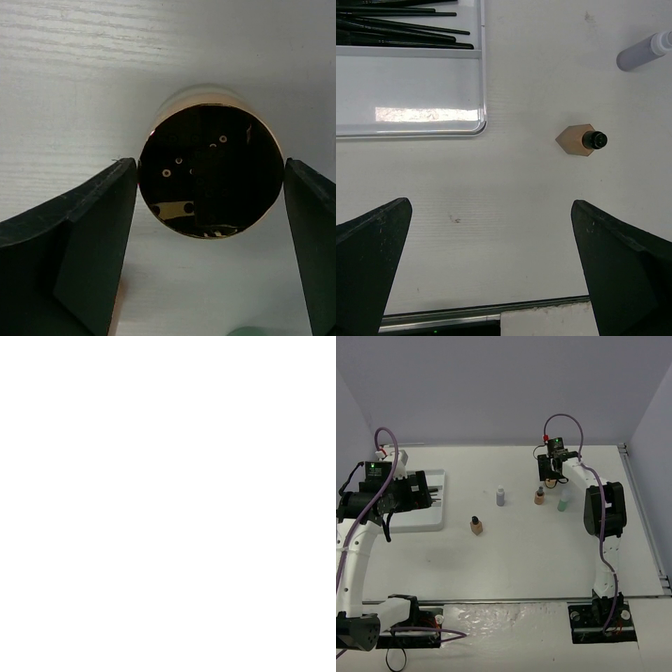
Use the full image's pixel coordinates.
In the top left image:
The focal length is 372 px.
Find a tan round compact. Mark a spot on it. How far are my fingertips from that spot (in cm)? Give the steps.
Where the fingertips would meet: at (208, 165), depth ≈ 14.9 cm
Tan round compact: at (212, 171), depth ≈ 13.8 cm
Ahead = object depth - fingertip depth = 13.8 - 14.9 = -1.1 cm
Right of the fingertips ≈ 0.1 cm
Down from the fingertips ≈ 0.1 cm
Distance = √(ahead² + right² + down²) = √((-1.1)² + 0.1² + 0.1²) = 1.1 cm
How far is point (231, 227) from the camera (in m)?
0.140
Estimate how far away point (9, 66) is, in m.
0.170
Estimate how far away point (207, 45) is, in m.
0.173
